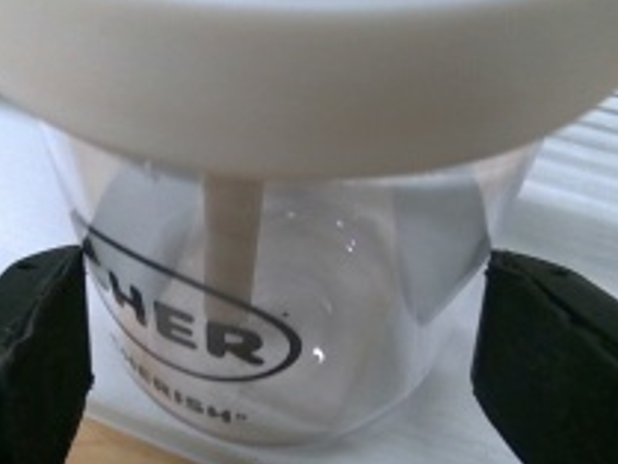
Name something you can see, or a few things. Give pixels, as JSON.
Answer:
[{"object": "jar", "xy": [300, 140]}]

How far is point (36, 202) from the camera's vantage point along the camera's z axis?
0.167 m

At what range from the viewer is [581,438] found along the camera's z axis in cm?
7.9

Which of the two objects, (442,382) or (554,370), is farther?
(442,382)

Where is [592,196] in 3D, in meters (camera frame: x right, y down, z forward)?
(0.075, -0.009, 0.184)

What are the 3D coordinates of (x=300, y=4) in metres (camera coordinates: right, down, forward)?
(-0.001, -0.016, 0.046)

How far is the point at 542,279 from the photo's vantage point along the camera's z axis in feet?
0.298

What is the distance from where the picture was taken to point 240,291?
0.250ft

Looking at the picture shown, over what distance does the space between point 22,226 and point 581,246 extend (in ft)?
0.471

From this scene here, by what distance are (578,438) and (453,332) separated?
0.062 meters

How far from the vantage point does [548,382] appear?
0.085m

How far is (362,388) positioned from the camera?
10.5cm

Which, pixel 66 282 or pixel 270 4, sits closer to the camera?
pixel 270 4

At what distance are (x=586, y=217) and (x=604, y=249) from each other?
0.011m

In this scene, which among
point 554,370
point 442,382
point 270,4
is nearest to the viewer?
point 270,4

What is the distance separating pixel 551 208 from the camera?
0.590 ft

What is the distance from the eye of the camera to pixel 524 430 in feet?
0.294
